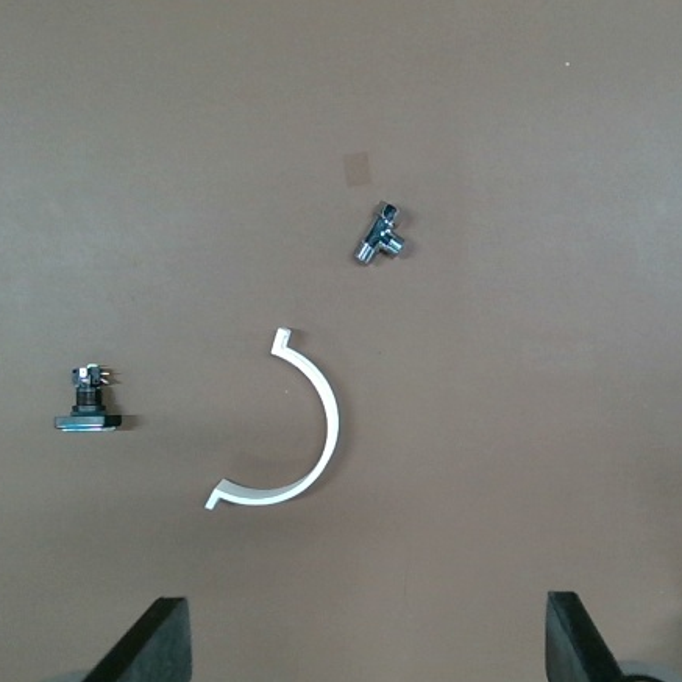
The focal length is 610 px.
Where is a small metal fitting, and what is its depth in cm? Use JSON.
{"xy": [86, 419], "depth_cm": 58.5}
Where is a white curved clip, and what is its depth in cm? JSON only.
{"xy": [236, 493], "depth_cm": 59.8}
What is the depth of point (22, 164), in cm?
57.4
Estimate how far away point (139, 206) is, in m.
0.576
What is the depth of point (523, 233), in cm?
57.0
